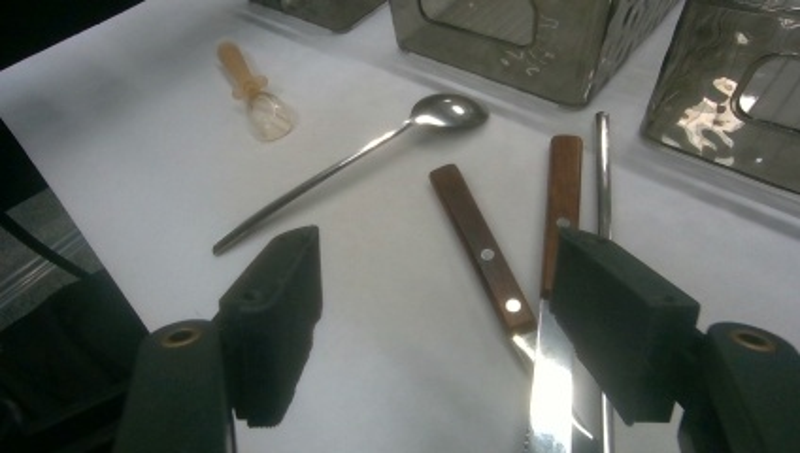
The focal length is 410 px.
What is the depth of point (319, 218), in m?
0.226
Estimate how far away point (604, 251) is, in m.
0.085
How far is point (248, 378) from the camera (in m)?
0.069
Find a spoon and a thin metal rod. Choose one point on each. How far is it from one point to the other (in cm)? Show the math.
Spoon: pixel (268, 110), depth ≈ 29.4 cm
Thin metal rod: pixel (242, 231), depth ≈ 22.5 cm
Gap across the image ≈ 8.6 cm
Depth gap = 29.4 − 22.5 = 6.9 cm
Distance = √(gap across the image² + depth gap²) = √(8.6² + 6.9²) = 11.0 cm
